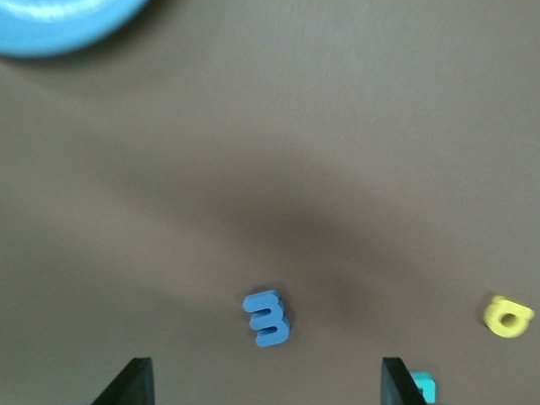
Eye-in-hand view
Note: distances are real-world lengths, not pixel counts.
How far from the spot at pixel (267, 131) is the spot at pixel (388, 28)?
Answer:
approx. 87 mm
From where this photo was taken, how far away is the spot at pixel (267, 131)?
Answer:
approx. 232 mm
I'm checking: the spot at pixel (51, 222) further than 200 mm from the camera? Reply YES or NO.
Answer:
YES
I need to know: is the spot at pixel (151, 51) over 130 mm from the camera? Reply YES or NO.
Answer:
YES
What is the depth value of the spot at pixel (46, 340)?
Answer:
approx. 274 mm
